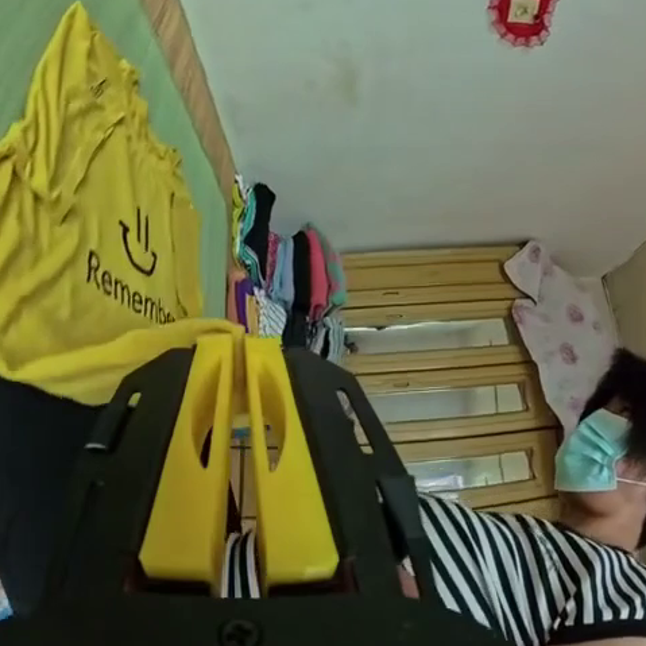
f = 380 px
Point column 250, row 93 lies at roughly 0.99 m from the camera.
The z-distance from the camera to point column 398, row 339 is 1.73 m.
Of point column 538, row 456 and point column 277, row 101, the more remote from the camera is point column 538, row 456.
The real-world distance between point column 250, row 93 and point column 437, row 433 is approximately 1.45 m.
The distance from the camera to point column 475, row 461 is 1.54 m.
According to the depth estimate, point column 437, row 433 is 1.58 m from the camera.
